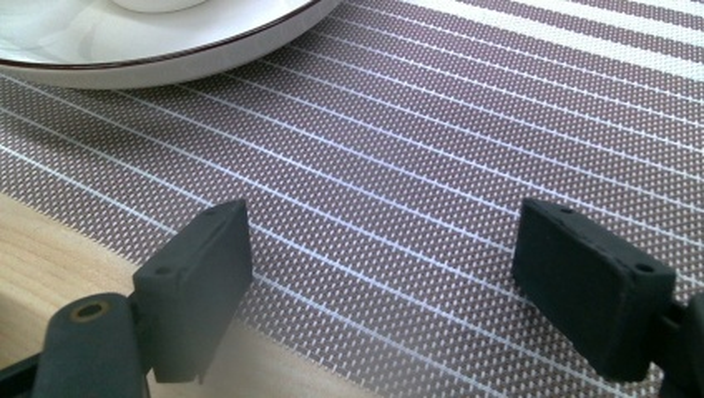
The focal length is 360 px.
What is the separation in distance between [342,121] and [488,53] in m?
0.070

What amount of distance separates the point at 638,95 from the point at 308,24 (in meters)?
0.127

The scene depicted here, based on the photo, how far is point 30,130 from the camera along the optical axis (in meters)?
0.131

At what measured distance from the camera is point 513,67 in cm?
14.5

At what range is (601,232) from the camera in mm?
72

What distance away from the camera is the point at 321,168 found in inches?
4.78

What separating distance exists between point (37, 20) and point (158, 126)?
0.076 metres

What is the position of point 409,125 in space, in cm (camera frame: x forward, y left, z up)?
(13.0, -2.1, 2.6)

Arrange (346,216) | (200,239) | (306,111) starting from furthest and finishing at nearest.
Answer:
(306,111) > (346,216) > (200,239)

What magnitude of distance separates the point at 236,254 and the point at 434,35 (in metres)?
0.128

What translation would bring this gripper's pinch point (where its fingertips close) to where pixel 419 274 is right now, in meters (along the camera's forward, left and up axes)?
(-0.009, -0.011, -0.015)

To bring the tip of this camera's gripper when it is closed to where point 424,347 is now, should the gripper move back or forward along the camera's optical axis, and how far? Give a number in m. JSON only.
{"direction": "back", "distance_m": 0.019}

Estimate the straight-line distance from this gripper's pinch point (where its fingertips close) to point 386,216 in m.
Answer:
0.002

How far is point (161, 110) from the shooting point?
135 mm

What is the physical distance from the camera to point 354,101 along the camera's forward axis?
0.446 feet

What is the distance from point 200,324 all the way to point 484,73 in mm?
134

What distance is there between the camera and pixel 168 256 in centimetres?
6.1

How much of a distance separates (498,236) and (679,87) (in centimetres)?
10.3

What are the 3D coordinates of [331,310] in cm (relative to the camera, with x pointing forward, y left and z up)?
(9.8, 0.5, -3.1)

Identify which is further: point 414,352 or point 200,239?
point 414,352

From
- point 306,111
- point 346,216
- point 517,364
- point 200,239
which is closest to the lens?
point 200,239

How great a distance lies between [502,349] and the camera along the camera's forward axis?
93 mm

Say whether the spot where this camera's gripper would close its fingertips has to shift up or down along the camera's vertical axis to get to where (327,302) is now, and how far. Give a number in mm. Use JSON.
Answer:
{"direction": "down", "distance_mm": 22}

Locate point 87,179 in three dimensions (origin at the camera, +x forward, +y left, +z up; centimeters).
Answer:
(12.0, 8.8, 0.6)

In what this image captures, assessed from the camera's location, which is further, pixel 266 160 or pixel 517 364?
pixel 266 160

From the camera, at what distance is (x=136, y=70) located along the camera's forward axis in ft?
0.336
